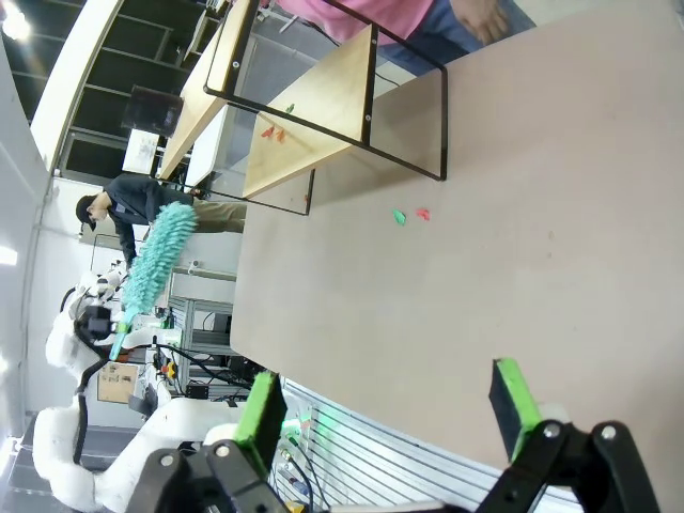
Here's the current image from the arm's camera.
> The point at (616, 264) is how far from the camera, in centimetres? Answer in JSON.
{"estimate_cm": 33}
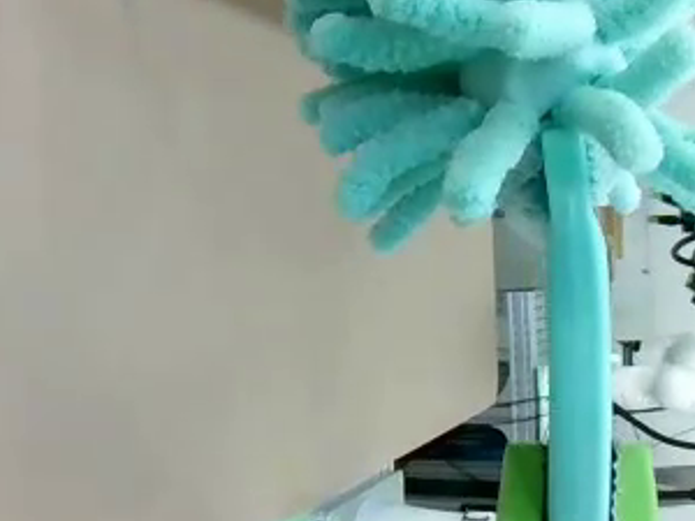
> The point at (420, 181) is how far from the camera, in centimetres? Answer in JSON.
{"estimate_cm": 15}
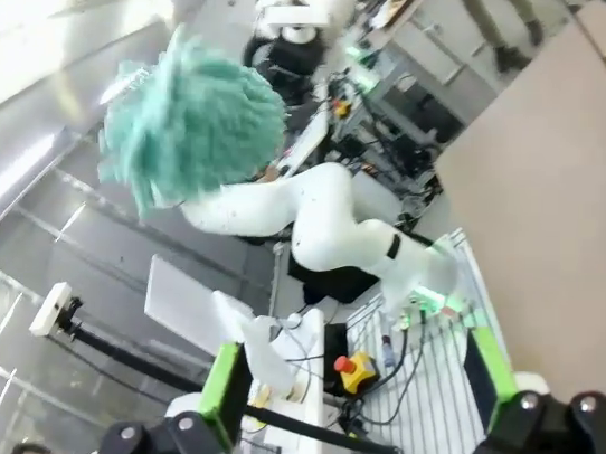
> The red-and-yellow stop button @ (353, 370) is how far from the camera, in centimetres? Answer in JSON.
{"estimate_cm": 92}
